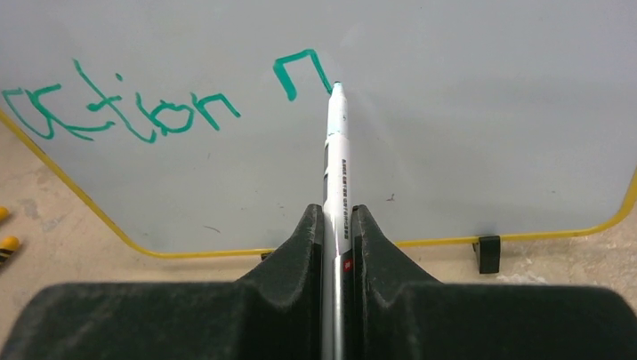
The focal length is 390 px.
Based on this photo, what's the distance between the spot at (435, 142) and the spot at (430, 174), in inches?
0.9

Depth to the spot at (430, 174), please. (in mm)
215

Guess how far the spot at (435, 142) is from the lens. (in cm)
19.8

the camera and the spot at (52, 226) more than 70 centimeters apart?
no

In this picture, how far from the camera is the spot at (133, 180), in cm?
25.6

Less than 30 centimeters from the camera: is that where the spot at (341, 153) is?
yes

